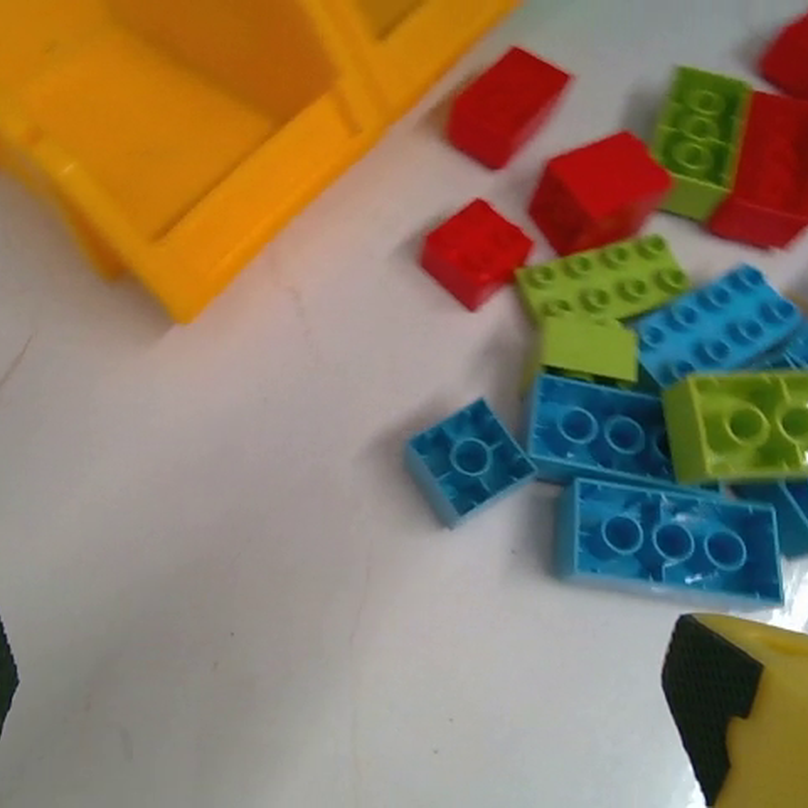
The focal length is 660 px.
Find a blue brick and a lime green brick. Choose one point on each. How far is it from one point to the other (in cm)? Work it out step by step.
Blue brick: at (465, 462), depth: about 22.9 cm
Lime green brick: at (704, 113), depth: about 27.9 cm
Gap across the image: about 18.3 cm
Depth gap = 27.9 - 22.9 = 5.0 cm
Distance = sqrt(gap across the image^2 + depth gap^2) = sqrt(18.3^2 + 5.0^2) = 19.0 cm
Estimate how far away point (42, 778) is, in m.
0.206
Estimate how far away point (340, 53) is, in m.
0.247
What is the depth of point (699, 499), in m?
0.211
